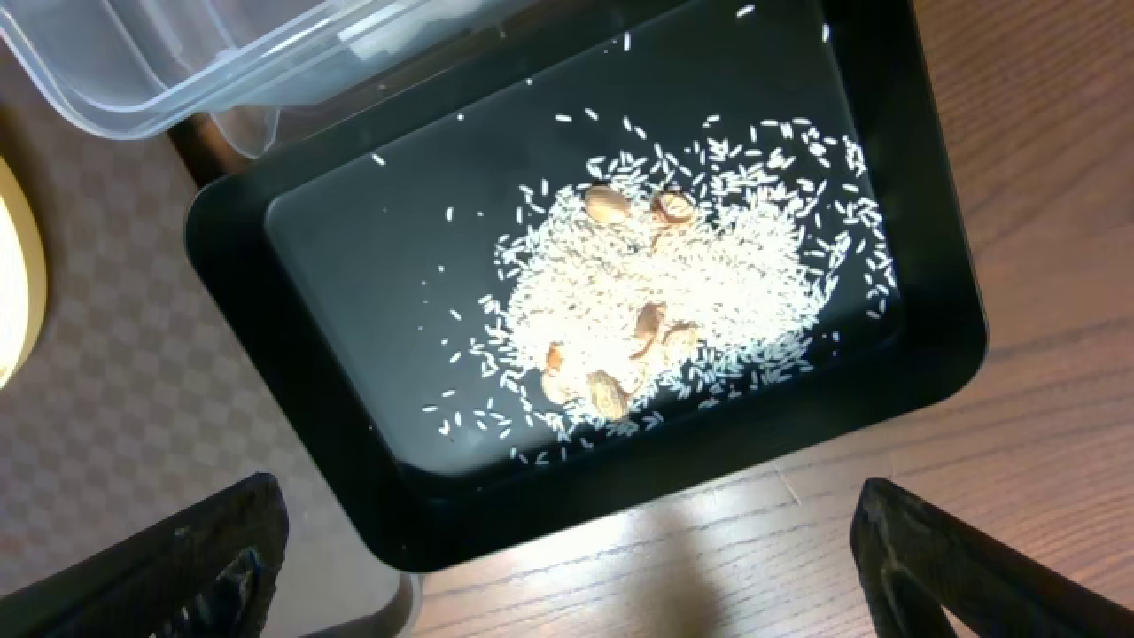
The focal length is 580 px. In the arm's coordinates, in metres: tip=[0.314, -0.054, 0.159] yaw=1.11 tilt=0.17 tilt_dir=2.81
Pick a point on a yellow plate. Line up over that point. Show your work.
Yellow plate: pixel (25, 307)
Where the gripper would land: (571, 299)
Offset right in the picture: about -0.247 m
Offset up in the picture: about -0.006 m
Picture right, in the arm's axes = (cos(yaw), sin(yaw)) = (cos(1.11), sin(1.11)) = (0.445, 0.896)
Picture up, in the arm's axes = (-sin(yaw), cos(yaw)) = (-0.896, 0.445)
Move = offset right * picture right + offset up * picture up = -0.247 * (0.445, 0.896) + (-0.006) * (-0.896, 0.445) = (-0.105, -0.224) m
Goal = tip + move = (0.314, -0.054) + (-0.105, -0.224) = (0.209, -0.278) m
Distance to move = sqrt((-0.105)^2 + (-0.224)^2) = 0.247 m
Lined up already (within 0.02 m)? 0.247 >= 0.02, so no
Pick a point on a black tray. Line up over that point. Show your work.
Black tray: pixel (312, 257)
Where the gripper would land: (571, 299)
Offset right in the picture: about -0.115 m
Offset up in the picture: about 0.016 m
Picture right, in the arm's axes = (cos(yaw), sin(yaw)) = (cos(1.11), sin(1.11)) = (0.445, 0.896)
Picture up, in the arm's axes = (-sin(yaw), cos(yaw)) = (-0.896, 0.445)
Move = offset right * picture right + offset up * picture up = -0.115 * (0.445, 0.896) + 0.016 * (-0.896, 0.445) = (-0.066, -0.096) m
Goal = tip + move = (0.314, -0.054) + (-0.066, -0.096) = (0.248, -0.150) m
Distance to move = sqrt((-0.066)^2 + (-0.096)^2) = 0.116 m
Lined up already (within 0.02 m)? 0.116 >= 0.02, so no
